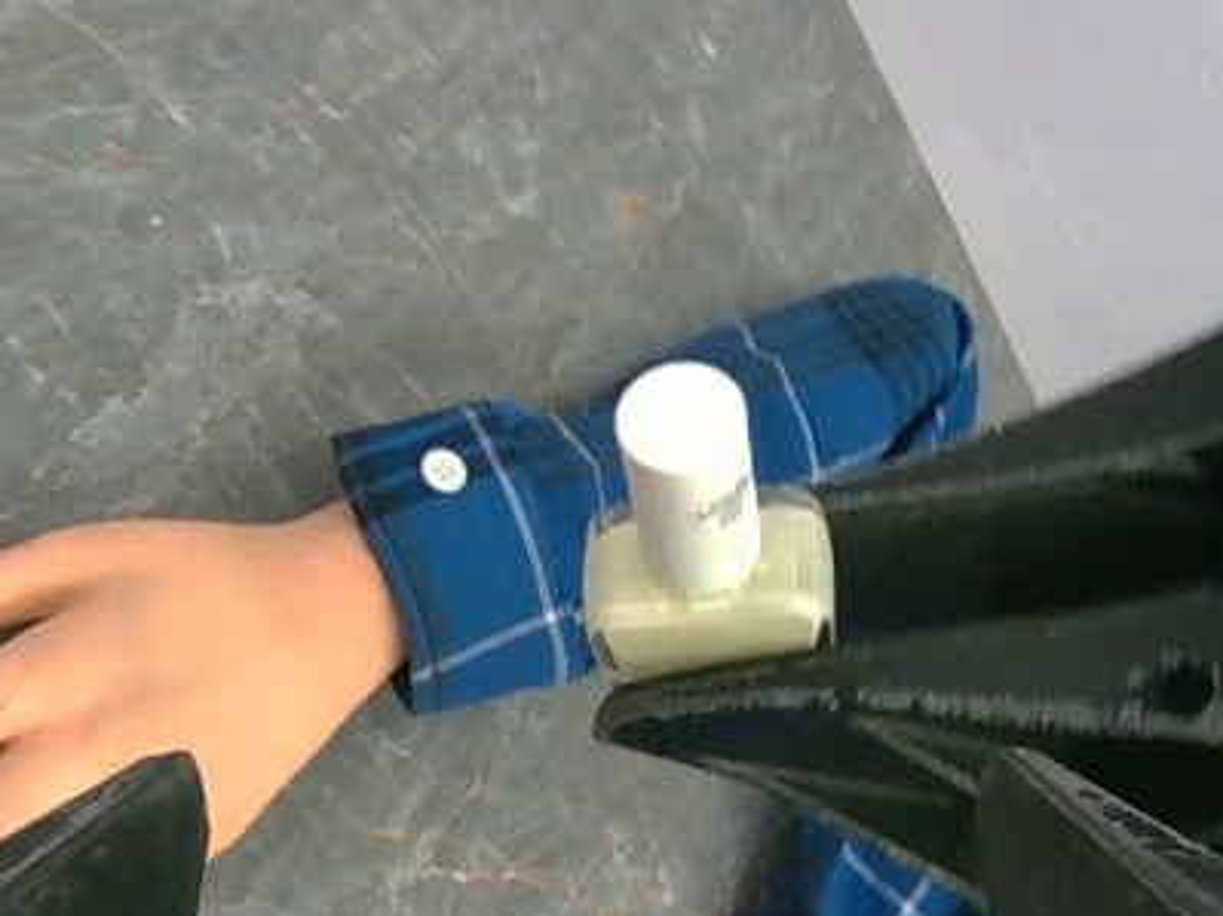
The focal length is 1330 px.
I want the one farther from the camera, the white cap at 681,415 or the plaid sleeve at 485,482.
The plaid sleeve.

